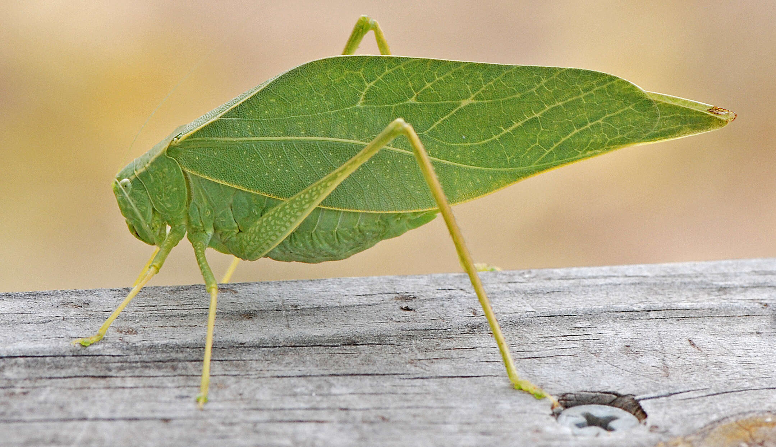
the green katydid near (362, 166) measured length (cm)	6.7
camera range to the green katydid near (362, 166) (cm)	9.4
